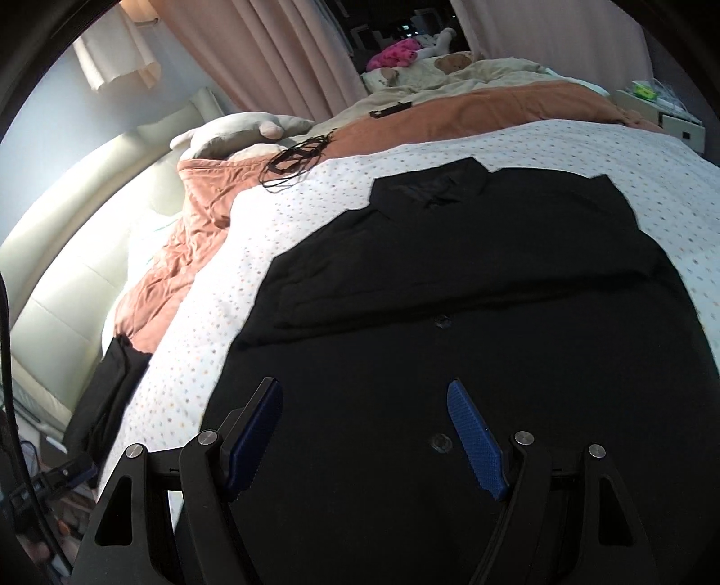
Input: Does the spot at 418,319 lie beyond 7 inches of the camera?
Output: yes
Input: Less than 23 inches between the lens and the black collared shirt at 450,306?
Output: yes
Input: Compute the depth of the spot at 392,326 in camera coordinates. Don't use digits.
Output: ten inches
